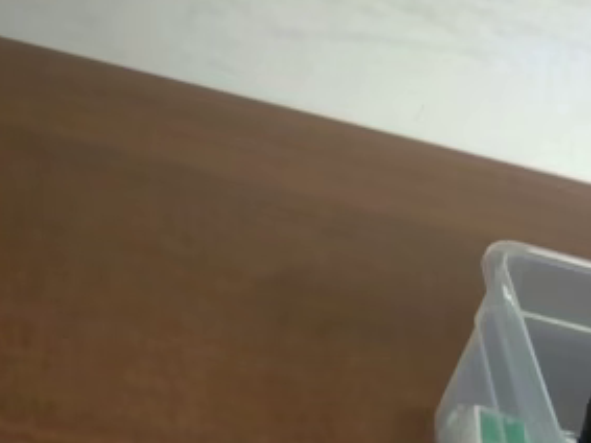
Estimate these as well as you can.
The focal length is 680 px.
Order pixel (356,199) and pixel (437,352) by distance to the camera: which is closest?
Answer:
pixel (437,352)
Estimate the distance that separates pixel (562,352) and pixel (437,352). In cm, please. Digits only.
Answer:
7.7
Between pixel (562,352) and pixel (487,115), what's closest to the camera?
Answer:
pixel (562,352)
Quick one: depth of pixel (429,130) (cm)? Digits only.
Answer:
63.5
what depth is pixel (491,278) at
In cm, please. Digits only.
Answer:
29.3
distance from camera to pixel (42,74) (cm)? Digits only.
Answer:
55.1
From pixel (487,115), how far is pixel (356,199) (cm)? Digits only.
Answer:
18.8
